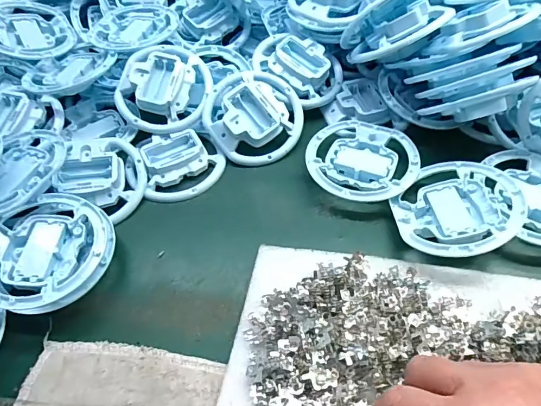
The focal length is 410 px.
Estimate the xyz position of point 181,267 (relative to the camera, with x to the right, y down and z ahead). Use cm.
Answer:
(-7.8, 5.6, 36.0)

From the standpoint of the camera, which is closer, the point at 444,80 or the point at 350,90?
the point at 444,80

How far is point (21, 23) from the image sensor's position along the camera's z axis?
1.651 feet

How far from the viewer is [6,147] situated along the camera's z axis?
0.41 meters

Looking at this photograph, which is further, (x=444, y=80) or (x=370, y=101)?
(x=370, y=101)

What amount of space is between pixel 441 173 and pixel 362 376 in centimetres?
20.3

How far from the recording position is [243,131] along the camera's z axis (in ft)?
1.39

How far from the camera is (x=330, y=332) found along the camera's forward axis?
28.5 centimetres

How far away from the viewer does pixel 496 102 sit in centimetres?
37.3

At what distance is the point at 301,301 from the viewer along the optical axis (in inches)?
12.00

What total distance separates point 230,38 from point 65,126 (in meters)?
0.24

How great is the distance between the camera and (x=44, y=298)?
1.026ft

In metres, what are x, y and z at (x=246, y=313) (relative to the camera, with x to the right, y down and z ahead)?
(-0.018, 0.085, 0.316)

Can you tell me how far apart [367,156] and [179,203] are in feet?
0.63

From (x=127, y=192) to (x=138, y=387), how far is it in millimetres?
185

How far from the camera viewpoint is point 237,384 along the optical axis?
0.932 feet

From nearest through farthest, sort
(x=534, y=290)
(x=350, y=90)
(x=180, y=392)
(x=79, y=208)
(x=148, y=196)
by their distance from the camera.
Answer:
(x=180, y=392)
(x=534, y=290)
(x=79, y=208)
(x=148, y=196)
(x=350, y=90)

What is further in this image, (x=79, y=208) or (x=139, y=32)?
(x=139, y=32)

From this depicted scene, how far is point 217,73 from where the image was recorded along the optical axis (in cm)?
47.5

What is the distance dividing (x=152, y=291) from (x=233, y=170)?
0.483 feet

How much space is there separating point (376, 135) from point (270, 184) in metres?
0.12

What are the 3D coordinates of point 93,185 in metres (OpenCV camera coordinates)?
(-0.165, -0.016, 0.384)

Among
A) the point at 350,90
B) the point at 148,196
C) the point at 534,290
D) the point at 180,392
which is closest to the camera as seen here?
the point at 180,392
